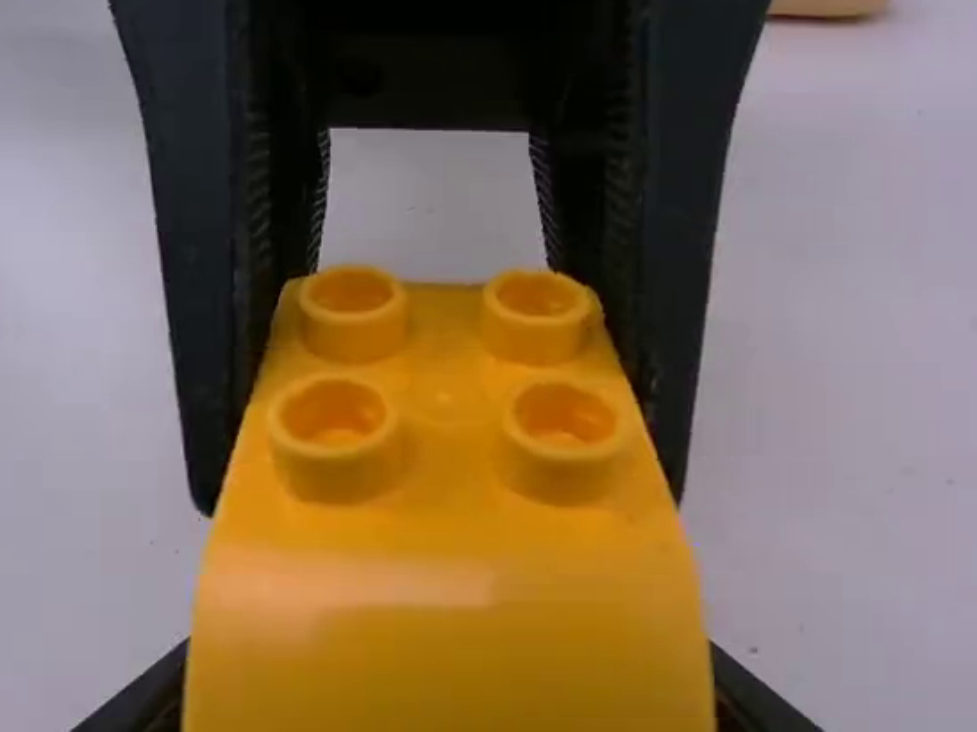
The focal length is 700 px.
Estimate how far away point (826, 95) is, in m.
0.263
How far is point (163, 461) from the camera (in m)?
0.134
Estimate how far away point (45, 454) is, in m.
0.135
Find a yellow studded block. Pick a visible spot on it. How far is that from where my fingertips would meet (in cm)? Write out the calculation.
Where the fingertips would meet: pixel (450, 668), depth ≈ 9.5 cm
Yellow studded block: pixel (449, 636), depth ≈ 4.6 cm
Ahead = object depth - fingertip depth = 4.6 - 9.5 = -4.9 cm
Right of the fingertips ≈ 0.0 cm
Down from the fingertips ≈ -2.0 cm
Total distance = √(ahead² + right² + down²) = √((-4.9)² + 0.0² + (-2.0)²) = 5.3 cm
